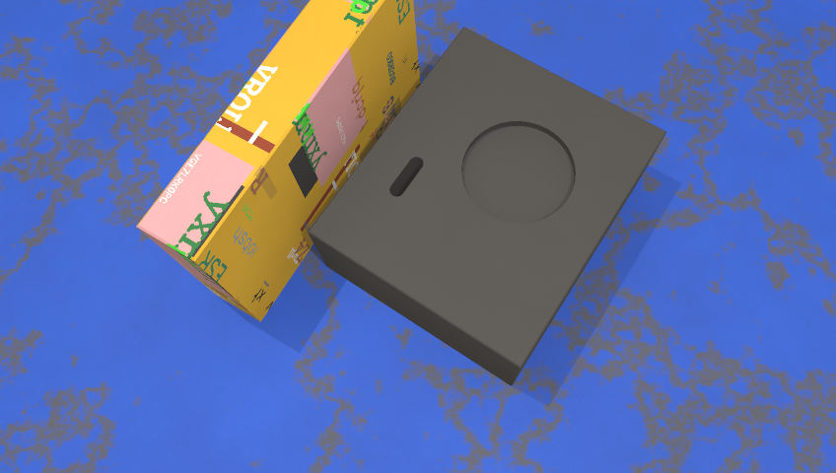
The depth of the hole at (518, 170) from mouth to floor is 0.004m.
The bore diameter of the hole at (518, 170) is 0.042m.
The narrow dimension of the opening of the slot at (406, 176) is 0.006m.
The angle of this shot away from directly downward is 21 degrees.
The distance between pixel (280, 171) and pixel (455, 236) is 0.066m.
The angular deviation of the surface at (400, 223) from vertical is 90 degrees.
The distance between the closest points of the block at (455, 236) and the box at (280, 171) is 0.010m.
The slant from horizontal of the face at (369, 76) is 90 degrees.
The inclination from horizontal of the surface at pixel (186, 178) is 0 degrees.
